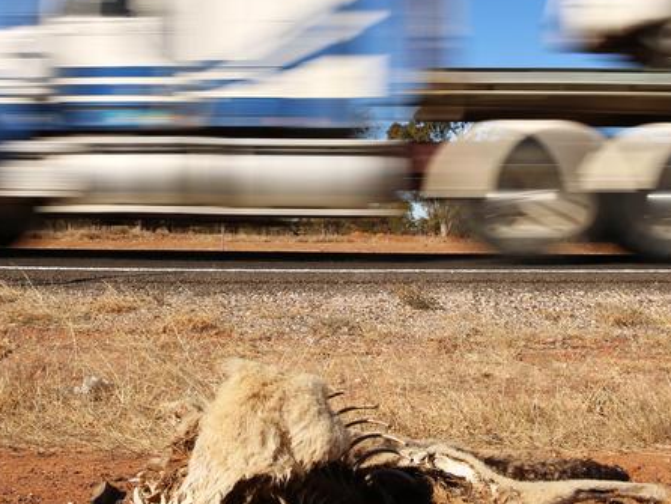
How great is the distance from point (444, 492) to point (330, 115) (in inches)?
289

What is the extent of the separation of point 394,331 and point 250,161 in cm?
328

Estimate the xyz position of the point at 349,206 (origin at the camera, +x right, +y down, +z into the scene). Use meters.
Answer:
(0.15, -0.46, 10.86)

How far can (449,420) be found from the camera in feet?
17.5

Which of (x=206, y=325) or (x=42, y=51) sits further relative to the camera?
(x=42, y=51)

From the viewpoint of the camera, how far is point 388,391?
6.22 meters

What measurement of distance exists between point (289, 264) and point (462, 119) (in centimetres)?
255

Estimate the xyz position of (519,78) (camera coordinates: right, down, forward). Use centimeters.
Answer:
(187, -176, 1064)

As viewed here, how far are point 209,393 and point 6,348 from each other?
2.49m

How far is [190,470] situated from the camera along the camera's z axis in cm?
346

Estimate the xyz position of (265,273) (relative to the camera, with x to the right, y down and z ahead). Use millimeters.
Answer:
(-689, 207, 10508)

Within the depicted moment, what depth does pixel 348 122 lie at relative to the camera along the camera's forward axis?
10.8m

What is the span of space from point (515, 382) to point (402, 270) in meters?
4.27

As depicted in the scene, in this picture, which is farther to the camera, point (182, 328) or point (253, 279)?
point (253, 279)

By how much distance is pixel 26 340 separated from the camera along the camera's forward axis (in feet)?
25.7

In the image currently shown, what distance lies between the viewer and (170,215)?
11050 mm

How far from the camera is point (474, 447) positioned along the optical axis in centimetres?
482

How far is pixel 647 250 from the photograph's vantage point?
11.1 metres

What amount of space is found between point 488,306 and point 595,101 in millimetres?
2954

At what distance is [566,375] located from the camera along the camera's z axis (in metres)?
7.02

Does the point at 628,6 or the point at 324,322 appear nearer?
the point at 324,322
